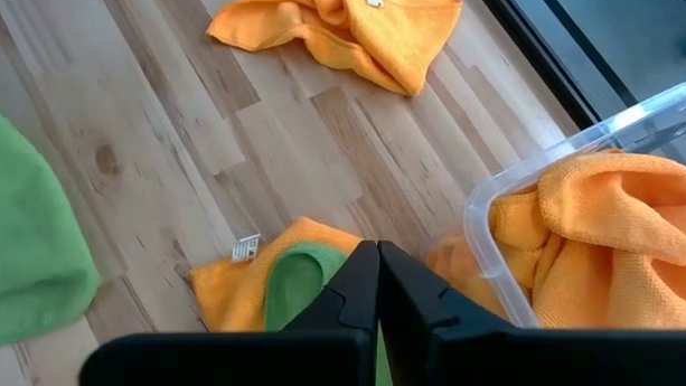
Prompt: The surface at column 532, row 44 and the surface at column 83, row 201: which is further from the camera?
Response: surface at column 532, row 44

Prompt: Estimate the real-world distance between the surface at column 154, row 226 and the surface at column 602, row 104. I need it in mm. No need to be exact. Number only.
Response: 1903

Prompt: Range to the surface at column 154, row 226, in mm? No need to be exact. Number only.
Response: 324

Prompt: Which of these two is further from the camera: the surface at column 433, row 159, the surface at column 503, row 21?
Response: surface at column 503, row 21

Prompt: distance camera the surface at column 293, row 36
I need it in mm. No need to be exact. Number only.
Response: 368

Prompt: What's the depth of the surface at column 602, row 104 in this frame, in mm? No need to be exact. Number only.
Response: 1610

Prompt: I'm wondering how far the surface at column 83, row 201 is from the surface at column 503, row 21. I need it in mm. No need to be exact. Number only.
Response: 508

